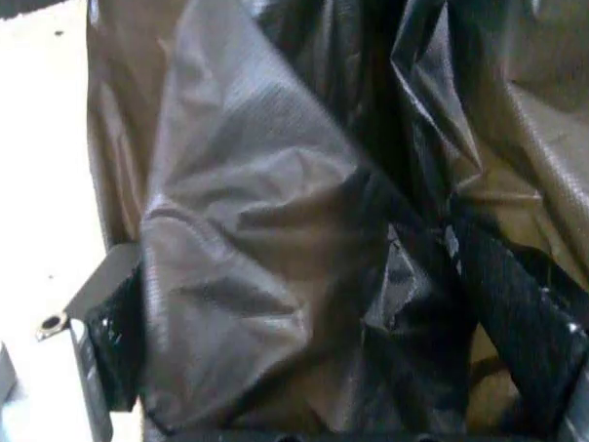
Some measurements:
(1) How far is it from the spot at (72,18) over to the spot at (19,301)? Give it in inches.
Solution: approx. 10.1 inches
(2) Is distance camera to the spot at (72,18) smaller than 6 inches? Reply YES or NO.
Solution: NO
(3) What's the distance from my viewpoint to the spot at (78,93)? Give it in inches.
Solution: approx. 14.5 inches
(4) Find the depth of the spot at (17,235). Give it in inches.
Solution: approx. 13.6 inches
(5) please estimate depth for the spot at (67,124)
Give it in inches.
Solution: approx. 14.3 inches
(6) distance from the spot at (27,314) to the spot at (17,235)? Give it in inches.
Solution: approx. 2.7 inches
